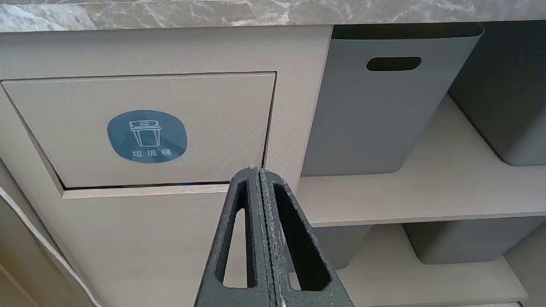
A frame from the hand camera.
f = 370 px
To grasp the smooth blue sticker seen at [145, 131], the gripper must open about 9.9 cm.
